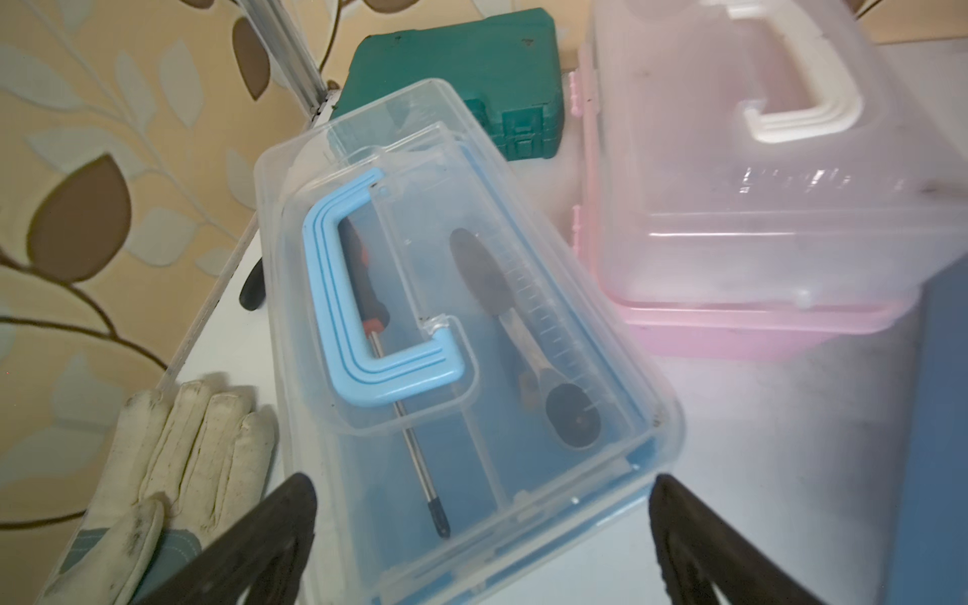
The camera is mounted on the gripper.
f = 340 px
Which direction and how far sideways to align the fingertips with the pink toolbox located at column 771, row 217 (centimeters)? Close to 12.9 centimeters right.
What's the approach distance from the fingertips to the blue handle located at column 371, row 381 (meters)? Around 0.054 meters forward.
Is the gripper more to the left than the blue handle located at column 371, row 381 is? No.
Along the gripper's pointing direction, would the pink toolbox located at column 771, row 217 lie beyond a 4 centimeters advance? Yes.
